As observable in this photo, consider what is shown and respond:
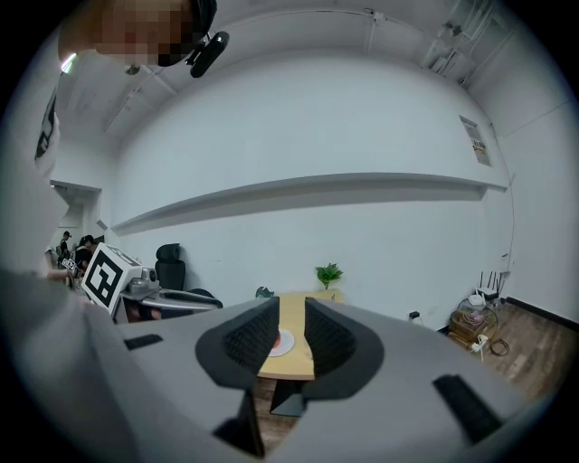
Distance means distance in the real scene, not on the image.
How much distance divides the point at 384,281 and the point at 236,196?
131.0 cm

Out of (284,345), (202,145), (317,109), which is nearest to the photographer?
(284,345)

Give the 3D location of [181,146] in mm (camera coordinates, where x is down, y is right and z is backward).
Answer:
(-795, -1020, -945)

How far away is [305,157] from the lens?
79.1 cm

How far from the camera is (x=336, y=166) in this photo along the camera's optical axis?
0.764 meters

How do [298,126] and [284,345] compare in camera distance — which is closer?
[284,345]

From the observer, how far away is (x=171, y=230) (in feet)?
3.731

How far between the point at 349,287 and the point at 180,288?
1348mm

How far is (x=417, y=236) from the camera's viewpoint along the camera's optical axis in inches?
32.78

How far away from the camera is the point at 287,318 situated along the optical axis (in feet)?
2.139

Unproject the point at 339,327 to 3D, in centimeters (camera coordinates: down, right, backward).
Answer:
(5.9, 3.0, -7.0)

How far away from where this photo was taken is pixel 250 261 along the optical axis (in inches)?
39.72

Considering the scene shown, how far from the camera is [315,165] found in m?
0.782

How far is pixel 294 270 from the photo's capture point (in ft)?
3.153

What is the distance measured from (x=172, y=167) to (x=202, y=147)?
1.243 feet

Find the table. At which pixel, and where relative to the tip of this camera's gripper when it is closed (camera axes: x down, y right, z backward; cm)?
(294, 354), offset (40.5, 2.0, -30.0)

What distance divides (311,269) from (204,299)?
0.832 metres

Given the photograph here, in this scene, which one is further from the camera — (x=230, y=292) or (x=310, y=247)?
(x=230, y=292)
